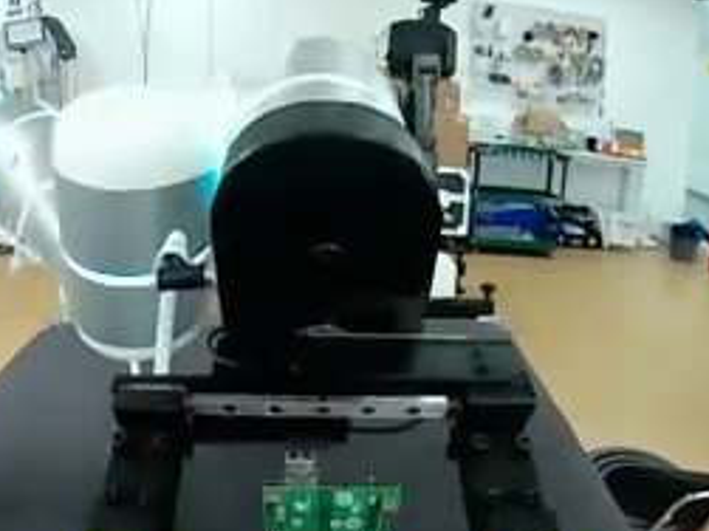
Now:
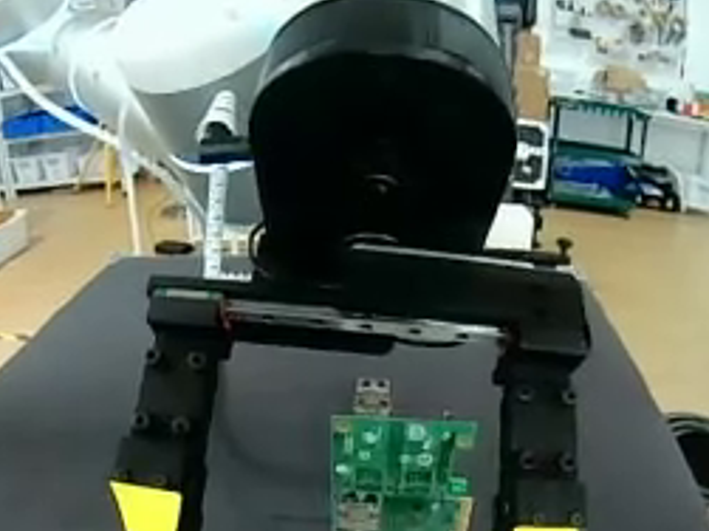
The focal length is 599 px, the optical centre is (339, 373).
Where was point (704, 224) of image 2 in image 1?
[627, 259]
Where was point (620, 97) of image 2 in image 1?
[540, 140]
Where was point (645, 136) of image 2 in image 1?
[566, 177]
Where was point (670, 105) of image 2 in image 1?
[590, 145]
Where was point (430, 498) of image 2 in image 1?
out of view
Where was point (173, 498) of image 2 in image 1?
moved
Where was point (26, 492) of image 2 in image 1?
out of view
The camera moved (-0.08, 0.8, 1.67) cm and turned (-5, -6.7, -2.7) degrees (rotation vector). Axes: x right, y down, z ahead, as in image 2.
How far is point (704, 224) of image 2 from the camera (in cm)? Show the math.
Same point in image 1: (627, 259)
Lens distortion: too large to triangulate
Depth ≈ 355.0 cm
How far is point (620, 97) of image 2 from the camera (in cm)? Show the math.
Same point in image 1: (540, 140)
Lens distortion: too large to triangulate
Depth ≈ 366.3 cm
